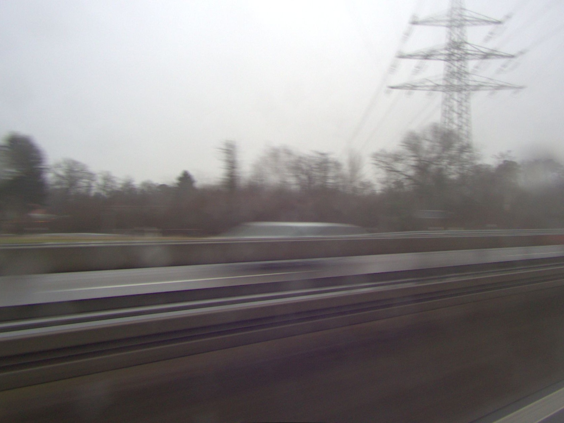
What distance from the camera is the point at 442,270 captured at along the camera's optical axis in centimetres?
526

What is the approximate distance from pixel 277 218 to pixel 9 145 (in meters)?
57.1

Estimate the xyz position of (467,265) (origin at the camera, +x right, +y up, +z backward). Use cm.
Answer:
(313, -87, -579)

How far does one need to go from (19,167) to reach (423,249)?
84.5m

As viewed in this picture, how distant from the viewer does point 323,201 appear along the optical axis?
48134 millimetres

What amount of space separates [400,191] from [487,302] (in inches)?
1726

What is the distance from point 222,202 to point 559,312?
42.5m

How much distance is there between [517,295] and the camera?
263 inches

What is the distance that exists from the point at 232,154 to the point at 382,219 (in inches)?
966

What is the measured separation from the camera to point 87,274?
247 cm

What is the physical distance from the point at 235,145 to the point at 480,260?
51.3 meters

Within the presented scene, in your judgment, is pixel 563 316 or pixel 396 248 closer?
pixel 396 248

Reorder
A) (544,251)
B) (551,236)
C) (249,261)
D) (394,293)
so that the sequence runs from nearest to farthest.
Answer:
1. (249,261)
2. (394,293)
3. (551,236)
4. (544,251)

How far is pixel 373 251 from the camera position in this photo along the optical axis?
12.7 feet

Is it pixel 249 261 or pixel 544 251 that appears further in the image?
pixel 544 251

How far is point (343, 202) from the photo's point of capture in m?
46.9

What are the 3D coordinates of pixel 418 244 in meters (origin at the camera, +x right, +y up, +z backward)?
(1.68, -0.39, -4.23)

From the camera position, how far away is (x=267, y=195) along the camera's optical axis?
156 feet

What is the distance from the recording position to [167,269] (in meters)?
2.74

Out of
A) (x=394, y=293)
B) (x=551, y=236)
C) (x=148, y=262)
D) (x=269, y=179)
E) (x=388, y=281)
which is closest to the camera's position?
(x=148, y=262)

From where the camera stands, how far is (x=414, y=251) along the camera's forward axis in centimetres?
414

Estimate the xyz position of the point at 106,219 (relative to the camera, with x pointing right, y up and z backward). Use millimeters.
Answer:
(-22616, -920, -45313)
